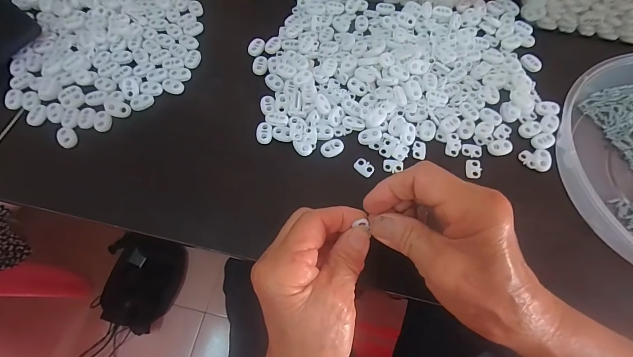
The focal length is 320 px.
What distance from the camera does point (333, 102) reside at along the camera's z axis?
0.327 meters

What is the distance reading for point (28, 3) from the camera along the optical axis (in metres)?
0.377

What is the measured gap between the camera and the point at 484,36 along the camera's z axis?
0.370 meters

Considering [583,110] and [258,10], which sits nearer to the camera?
[583,110]

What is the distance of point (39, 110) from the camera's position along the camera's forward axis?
320 millimetres

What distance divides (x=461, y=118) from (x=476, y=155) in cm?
4.2

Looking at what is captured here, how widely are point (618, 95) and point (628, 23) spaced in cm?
8.4

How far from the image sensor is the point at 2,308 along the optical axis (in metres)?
0.765

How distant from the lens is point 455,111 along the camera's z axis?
1.069 feet

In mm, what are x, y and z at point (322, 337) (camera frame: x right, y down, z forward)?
(3, 86, 176)

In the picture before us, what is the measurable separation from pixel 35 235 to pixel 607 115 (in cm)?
107.1

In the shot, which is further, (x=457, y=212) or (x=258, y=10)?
(x=258, y=10)

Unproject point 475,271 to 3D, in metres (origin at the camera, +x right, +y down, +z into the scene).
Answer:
(0.083, 0.048, 0.169)

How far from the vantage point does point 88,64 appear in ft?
1.119

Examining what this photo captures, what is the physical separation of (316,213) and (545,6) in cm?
35.9

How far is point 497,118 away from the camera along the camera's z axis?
32.1 cm

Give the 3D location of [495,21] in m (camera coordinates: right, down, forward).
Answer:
(0.206, -0.180, 0.373)

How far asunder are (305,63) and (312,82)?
23 mm

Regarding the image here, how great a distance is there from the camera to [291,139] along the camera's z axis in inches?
12.24

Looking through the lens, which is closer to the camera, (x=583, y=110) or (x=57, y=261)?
(x=583, y=110)

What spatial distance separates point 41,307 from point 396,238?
1.068m

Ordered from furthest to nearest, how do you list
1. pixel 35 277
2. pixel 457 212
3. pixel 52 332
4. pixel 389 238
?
1. pixel 52 332
2. pixel 35 277
3. pixel 389 238
4. pixel 457 212

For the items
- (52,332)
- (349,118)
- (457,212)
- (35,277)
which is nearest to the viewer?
(457,212)
